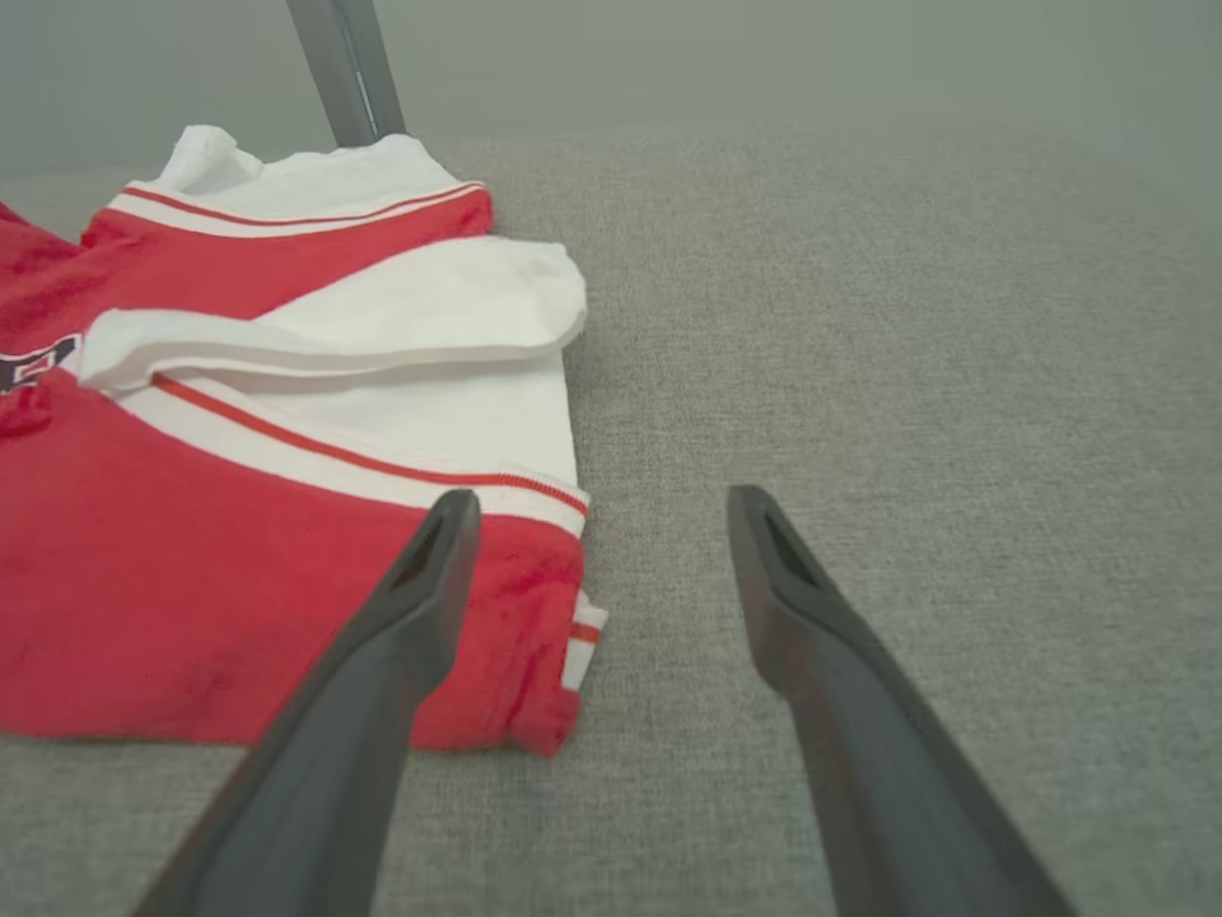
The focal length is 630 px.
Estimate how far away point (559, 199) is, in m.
0.27
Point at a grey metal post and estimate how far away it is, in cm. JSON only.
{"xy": [346, 69], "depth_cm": 54.7}
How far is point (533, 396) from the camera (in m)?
0.18
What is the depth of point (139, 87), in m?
0.54
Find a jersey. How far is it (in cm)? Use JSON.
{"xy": [19, 548], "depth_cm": 15.4}
